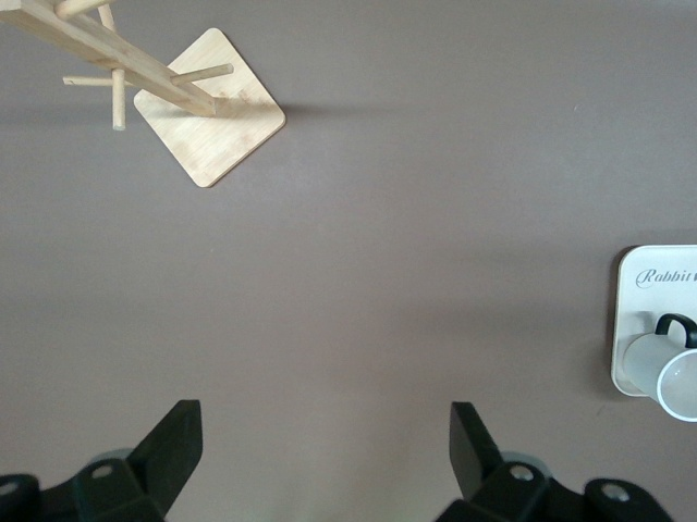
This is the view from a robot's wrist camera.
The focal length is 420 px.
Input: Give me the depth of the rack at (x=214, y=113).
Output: 581 millimeters
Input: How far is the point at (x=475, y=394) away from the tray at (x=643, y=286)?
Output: 282 millimeters
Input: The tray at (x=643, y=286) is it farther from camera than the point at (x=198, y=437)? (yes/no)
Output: Yes
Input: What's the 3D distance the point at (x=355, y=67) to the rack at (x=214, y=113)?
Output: 205 millimeters
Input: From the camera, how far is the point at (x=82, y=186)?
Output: 619 millimeters
